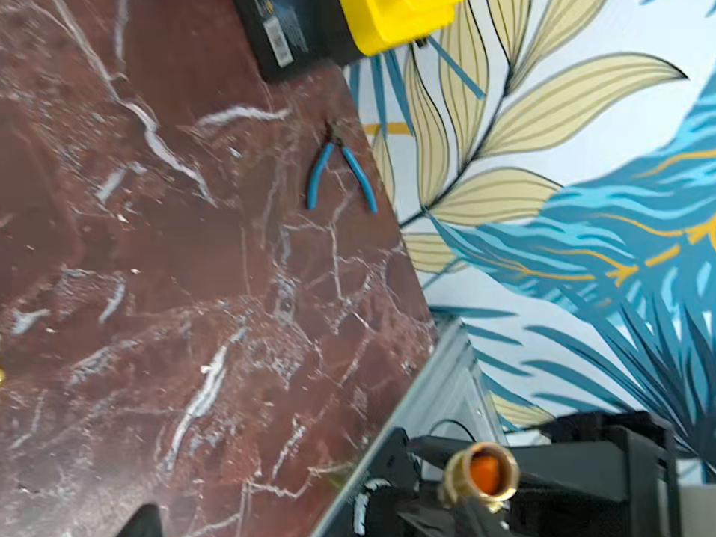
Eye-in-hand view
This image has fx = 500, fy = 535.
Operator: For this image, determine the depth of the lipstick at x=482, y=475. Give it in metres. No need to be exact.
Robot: The camera is 0.17 metres from the lipstick at x=482, y=475.
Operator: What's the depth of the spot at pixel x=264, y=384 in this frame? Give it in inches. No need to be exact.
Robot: 19 inches from the camera.
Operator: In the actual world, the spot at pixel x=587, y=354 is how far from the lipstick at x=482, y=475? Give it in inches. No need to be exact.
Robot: Just about 24 inches.
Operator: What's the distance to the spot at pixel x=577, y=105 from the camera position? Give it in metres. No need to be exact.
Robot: The depth is 0.58 metres.
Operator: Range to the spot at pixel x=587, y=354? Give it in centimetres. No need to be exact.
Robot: Roughly 71 centimetres from the viewpoint.
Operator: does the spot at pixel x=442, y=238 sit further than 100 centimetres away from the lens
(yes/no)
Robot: No.
